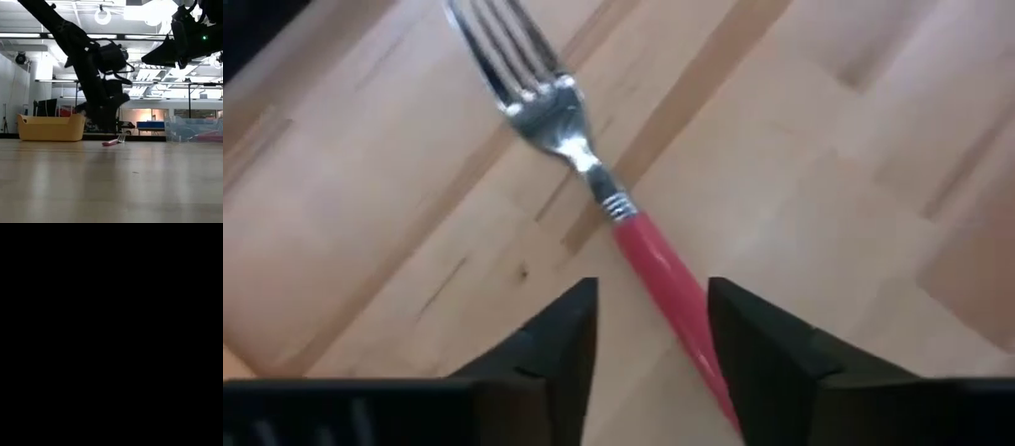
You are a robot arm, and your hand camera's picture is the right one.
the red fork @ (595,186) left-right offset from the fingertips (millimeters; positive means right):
-19
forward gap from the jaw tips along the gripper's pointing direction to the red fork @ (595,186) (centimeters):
4
